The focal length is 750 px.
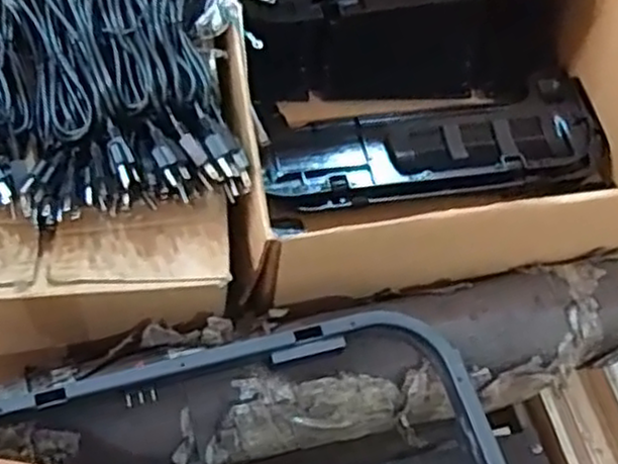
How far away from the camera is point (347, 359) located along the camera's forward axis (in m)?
0.72

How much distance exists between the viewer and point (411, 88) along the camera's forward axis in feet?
3.63

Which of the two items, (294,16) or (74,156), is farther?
(294,16)

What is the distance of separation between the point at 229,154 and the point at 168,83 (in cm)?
10.0

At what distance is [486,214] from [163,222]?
30.6 cm

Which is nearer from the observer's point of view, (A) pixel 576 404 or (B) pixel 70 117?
(B) pixel 70 117

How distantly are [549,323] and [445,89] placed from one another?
46.3cm

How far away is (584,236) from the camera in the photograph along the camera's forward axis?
2.610 ft

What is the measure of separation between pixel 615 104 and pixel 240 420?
28.44 inches

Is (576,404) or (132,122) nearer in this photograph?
(132,122)

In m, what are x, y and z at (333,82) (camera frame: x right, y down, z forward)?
(0.033, -0.210, 1.076)

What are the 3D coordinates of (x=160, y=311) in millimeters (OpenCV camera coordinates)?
(-143, 76, 707)

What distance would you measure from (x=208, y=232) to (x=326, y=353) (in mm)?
160

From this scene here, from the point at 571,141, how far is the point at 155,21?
0.60m

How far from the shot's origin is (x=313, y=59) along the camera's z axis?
1040 mm

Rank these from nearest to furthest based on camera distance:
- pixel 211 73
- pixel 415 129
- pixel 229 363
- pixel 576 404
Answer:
pixel 229 363 < pixel 211 73 < pixel 576 404 < pixel 415 129

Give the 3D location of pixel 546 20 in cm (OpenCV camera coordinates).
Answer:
(32.0, -28.5, 106.4)

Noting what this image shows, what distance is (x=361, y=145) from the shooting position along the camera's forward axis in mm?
1049

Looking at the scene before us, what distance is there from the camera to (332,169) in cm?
101.4

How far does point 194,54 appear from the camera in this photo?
0.75 meters

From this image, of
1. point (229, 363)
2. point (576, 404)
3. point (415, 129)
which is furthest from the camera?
point (415, 129)

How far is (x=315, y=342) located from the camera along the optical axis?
2.261ft

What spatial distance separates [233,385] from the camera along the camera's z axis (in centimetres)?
69.3
